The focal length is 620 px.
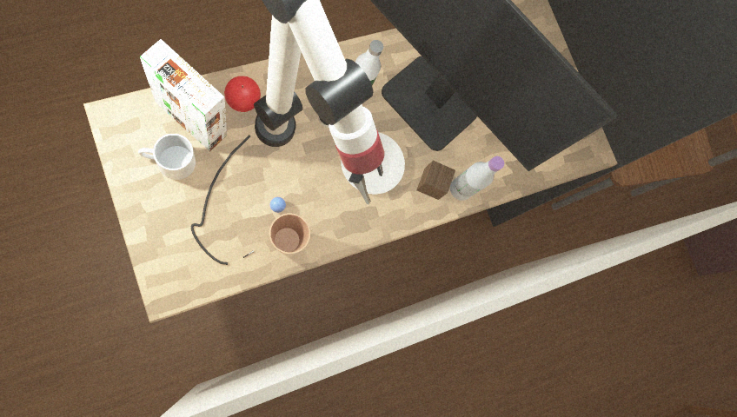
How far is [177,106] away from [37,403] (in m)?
1.30

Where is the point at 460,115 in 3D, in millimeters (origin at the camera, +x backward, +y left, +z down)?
(-1590, -236, -240)

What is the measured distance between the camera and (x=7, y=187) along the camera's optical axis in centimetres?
215.7

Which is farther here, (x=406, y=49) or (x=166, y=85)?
(x=406, y=49)

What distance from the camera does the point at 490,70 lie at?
1.29 metres

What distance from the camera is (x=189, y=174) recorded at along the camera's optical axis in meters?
1.43

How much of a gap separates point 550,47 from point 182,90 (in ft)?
2.32

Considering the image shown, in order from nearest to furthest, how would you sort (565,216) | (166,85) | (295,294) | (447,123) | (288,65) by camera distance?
(288,65) → (166,85) → (447,123) → (295,294) → (565,216)

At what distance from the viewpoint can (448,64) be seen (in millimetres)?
1398

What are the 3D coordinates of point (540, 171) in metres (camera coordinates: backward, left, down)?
(-1.613, -0.447, -0.096)

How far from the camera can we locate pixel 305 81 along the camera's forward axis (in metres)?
1.54

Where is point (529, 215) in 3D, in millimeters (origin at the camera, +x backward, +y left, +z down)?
(-2532, -659, 27)

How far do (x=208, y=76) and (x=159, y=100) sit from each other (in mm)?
144

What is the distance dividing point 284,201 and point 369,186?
21.1cm

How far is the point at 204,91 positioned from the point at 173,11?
1.37 m

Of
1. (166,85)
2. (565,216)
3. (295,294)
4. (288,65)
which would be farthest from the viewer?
(565,216)

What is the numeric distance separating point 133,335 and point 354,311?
77.8 centimetres

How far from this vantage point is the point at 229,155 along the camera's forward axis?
57.19 inches

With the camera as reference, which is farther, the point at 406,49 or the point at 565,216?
the point at 565,216

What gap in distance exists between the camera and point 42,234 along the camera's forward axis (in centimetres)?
214.7

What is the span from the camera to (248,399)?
940 mm

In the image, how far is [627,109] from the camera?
1.56 meters

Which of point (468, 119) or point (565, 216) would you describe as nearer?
point (468, 119)
